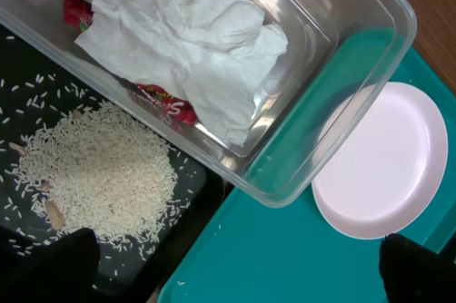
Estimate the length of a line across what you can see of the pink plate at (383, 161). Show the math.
Actual size ~ 18.6 cm
Opposite edges: (340, 232), (436, 106)
Apparent size = sqrt((436 - 340)**2 + (232 - 106)**2) = 158 px
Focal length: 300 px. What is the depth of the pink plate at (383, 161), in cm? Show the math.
Depth = focal length * actual size / apparent size = 300 * 18.6 / 158 = 35.3 cm
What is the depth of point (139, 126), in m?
0.277
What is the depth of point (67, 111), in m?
0.258
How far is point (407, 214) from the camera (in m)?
0.373
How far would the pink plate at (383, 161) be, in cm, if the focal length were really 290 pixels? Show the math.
Depth = focal length * actual size / apparent size = 290 * 18.6 / 158 = 34.1 cm
